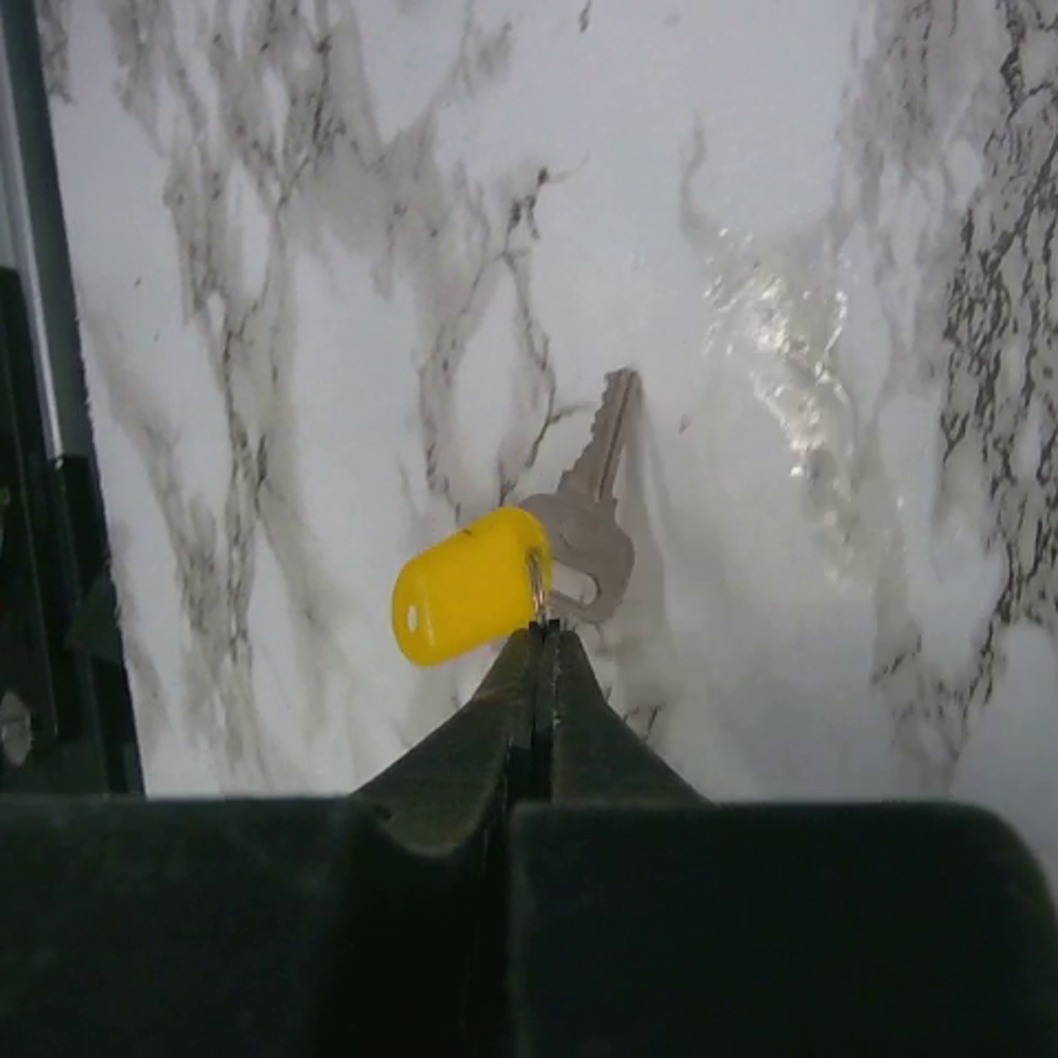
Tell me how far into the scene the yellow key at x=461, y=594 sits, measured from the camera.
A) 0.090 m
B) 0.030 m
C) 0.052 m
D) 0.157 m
D
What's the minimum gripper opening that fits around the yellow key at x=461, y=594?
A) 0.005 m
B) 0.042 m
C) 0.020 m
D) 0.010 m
C
